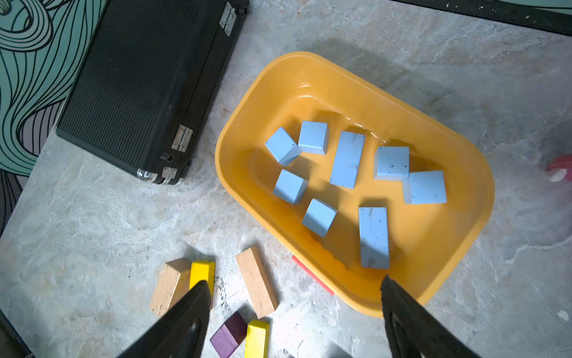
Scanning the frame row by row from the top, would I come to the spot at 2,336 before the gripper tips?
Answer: No.
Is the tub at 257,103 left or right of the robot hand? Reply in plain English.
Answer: Going by the photo, left.
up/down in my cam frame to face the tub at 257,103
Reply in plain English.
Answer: Move up in the image.
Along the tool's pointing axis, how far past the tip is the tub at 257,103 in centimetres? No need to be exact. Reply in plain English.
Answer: 19 centimeters ahead.
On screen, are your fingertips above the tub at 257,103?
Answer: No.
